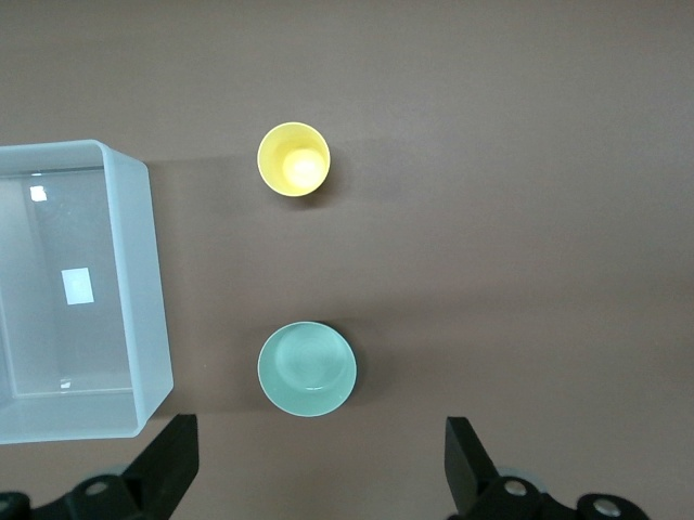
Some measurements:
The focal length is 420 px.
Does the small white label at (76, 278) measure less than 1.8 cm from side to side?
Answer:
No.
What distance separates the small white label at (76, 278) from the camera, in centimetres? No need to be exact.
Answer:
Approximately 54 cm.
